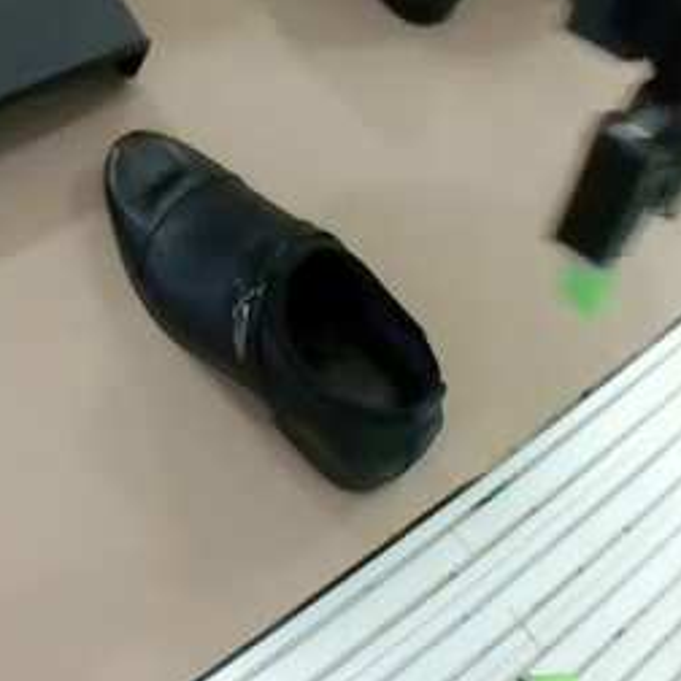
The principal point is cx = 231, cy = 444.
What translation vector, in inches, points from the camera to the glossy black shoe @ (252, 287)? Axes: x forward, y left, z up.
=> (20.6, -0.3, 3.4)
